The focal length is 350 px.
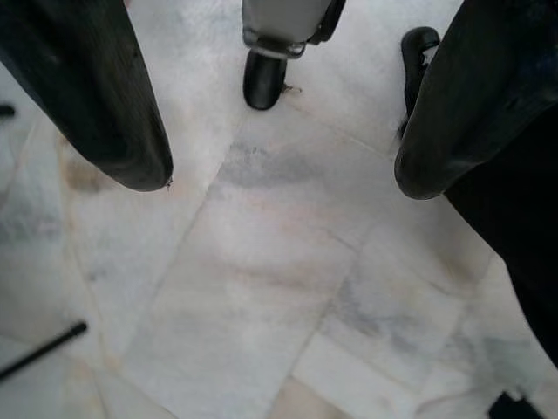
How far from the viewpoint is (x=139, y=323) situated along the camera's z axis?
64.7 centimetres

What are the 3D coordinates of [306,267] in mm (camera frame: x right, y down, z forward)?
(46, 116, 641)

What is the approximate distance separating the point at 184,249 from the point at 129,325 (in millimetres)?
180

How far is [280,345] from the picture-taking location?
658 millimetres

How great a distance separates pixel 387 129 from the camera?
61.1 cm

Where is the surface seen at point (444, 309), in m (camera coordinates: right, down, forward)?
(0.298, 0.194, 0.644)

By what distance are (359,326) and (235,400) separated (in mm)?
271

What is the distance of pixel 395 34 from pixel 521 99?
634 millimetres

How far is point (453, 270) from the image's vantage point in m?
0.64

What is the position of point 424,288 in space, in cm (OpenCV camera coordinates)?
(26.0, 15.5, 64.2)

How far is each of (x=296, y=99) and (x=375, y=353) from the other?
0.48 metres

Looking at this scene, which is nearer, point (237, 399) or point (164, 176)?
point (164, 176)

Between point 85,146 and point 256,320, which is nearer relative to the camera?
point 85,146

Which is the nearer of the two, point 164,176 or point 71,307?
point 164,176

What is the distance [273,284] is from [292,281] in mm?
35

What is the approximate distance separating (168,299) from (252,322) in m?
0.16

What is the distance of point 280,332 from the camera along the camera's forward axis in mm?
656

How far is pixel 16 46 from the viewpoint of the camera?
0.239ft

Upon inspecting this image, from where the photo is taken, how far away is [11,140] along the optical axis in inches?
25.53

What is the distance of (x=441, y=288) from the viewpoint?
0.64 metres

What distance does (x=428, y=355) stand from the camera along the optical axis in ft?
2.14
